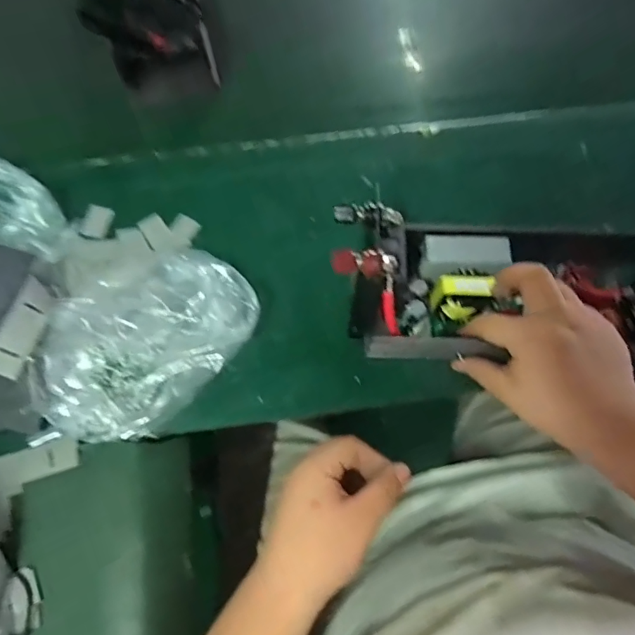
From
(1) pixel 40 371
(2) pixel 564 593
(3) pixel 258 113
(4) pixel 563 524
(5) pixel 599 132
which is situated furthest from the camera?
(3) pixel 258 113

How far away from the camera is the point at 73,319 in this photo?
0.383 metres

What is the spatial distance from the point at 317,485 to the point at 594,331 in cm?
22.6

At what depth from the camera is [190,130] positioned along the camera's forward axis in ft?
1.919

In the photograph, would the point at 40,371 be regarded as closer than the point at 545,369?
No

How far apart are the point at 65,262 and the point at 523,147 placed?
1.564 feet

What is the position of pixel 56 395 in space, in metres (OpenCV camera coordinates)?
(-0.214, 0.064, 0.397)

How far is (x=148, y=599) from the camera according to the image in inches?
14.77

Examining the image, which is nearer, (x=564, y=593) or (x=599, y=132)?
(x=564, y=593)

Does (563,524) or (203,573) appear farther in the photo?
(563,524)

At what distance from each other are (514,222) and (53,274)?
0.469 metres

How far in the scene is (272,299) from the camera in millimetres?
446

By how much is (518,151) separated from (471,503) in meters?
0.370

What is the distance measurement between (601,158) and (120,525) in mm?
588

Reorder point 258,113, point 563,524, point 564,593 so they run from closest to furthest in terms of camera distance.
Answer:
point 564,593
point 563,524
point 258,113

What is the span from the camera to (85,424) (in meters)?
0.395

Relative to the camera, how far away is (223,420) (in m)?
0.415

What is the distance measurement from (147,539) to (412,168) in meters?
0.436

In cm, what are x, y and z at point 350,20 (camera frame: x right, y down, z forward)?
(9.7, -86.5, 141.1)

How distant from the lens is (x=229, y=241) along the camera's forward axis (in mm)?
479

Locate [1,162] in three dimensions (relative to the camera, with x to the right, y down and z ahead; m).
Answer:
(-0.300, -0.147, 0.461)

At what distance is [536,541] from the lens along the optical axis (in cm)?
41.1

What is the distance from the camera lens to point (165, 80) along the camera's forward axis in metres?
0.557
